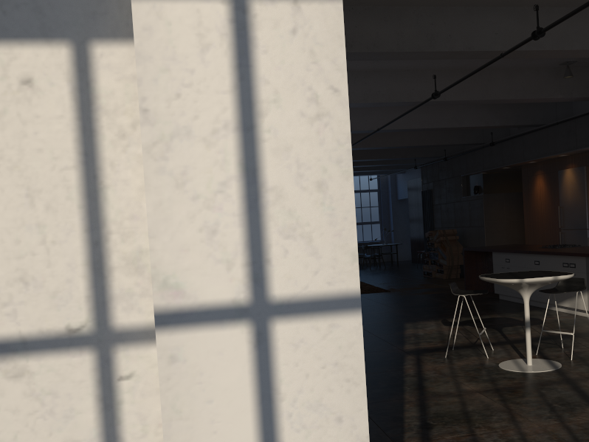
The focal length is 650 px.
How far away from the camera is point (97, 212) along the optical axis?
1.36 meters

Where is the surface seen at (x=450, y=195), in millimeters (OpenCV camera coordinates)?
(4393, -706, 18263)

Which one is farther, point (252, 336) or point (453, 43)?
point (453, 43)

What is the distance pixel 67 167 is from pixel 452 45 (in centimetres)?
676

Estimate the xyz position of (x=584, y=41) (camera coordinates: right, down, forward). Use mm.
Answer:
(3439, -2124, 7698)

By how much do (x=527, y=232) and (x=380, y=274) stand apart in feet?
19.1

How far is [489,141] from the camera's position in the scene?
1673 centimetres

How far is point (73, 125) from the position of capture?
1.36 m

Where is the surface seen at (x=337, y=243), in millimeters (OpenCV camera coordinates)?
(86, 44, 1297)

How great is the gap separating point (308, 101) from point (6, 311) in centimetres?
73

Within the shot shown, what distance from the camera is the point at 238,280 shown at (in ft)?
4.15

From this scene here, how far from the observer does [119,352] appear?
1360mm

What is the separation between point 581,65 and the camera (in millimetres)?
10731

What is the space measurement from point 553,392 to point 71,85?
5278mm

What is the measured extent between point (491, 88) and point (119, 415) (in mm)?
10247

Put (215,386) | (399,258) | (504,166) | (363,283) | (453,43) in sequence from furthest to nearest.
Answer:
1. (399,258)
2. (363,283)
3. (504,166)
4. (453,43)
5. (215,386)

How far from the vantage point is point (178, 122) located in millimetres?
1256

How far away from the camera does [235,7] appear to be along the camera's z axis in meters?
1.28

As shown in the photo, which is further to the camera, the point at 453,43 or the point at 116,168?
the point at 453,43

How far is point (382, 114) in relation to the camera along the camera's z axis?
43.7 ft

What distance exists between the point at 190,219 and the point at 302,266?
23cm

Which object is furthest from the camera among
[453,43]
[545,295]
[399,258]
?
[399,258]

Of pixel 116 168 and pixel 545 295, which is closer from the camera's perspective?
pixel 116 168
